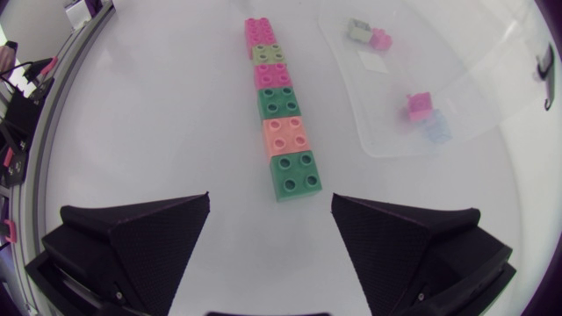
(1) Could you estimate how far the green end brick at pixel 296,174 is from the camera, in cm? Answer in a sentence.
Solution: The range from the camera to the green end brick at pixel 296,174 is 14.1 cm.
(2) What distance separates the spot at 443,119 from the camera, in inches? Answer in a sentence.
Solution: In camera coordinates, the spot at 443,119 has a depth of 8.4 in.
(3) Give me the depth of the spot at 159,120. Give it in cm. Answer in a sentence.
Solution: The z-distance from the camera to the spot at 159,120 is 17.0 cm.
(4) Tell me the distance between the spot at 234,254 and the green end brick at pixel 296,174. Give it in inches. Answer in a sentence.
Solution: The spot at 234,254 and the green end brick at pixel 296,174 sit about 3.0 in from each other.
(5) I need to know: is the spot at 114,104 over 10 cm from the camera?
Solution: Yes.
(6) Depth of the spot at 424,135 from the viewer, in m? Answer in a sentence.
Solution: Seen from the camera, the spot at 424,135 lies at a depth of 0.195 m.
